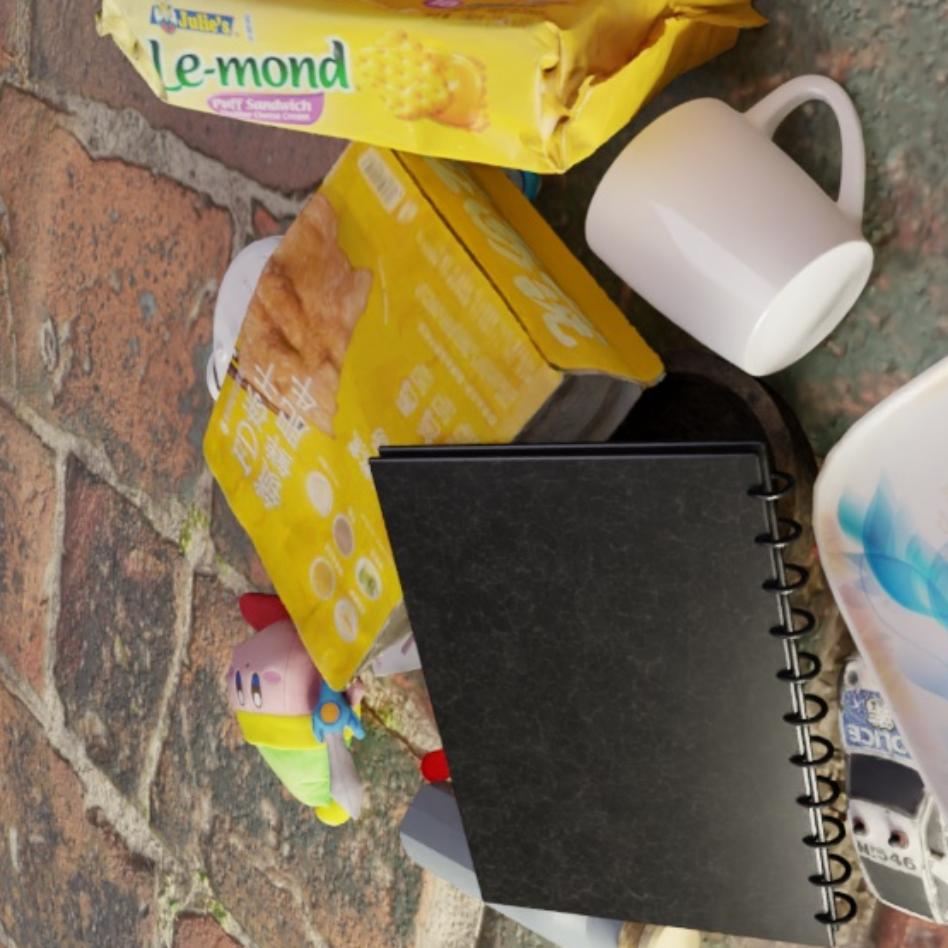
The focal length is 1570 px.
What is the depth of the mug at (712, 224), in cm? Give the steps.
Edges: (780, 86), (778, 371)
Physical span ≈ 11.4 cm
Span in pixels = sqrt((780 - 778)^2 + (371 - 86)^2) = 285 px
Depth = focal length * physical span / span in pixels = 1570 * 11.4 / 285 = 62.8 cm
